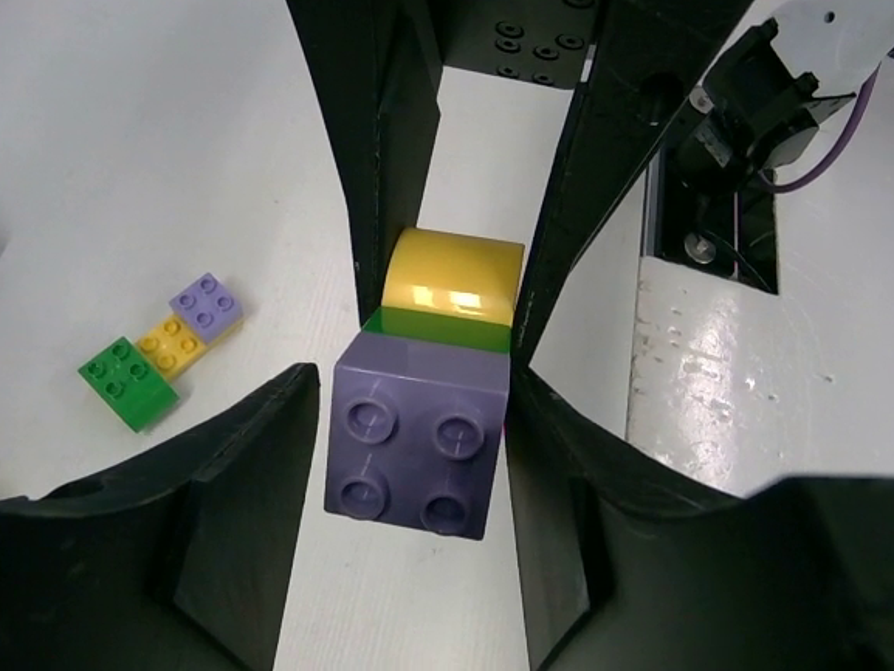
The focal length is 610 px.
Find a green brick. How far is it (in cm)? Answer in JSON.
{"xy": [120, 372], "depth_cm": 35.1}
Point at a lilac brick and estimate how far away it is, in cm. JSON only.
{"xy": [420, 406], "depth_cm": 10.5}
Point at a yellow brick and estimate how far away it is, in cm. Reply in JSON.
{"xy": [440, 275], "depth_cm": 14.2}
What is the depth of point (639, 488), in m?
0.075
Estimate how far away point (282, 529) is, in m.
0.115
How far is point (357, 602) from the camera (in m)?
0.357
